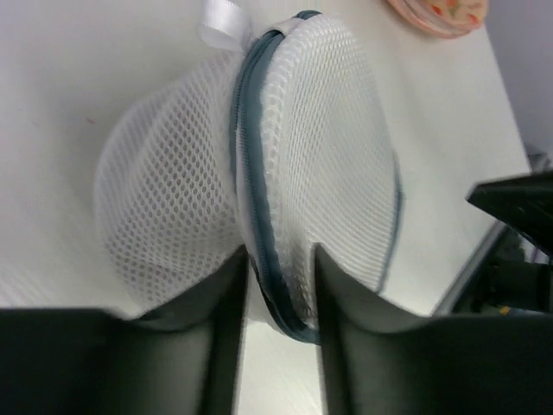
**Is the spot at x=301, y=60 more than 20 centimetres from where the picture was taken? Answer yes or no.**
No.

